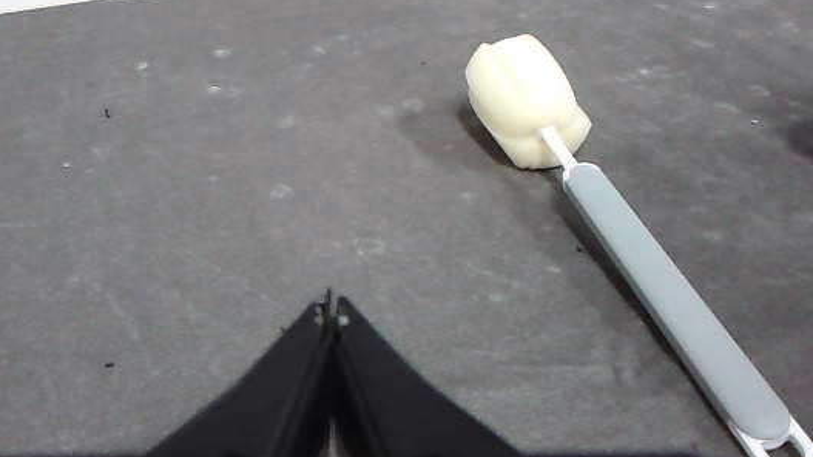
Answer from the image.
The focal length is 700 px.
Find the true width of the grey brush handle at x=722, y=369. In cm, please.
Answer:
1.9 centimetres.
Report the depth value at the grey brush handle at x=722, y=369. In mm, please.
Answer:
250 millimetres.
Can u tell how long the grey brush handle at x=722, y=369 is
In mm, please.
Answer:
149 millimetres.
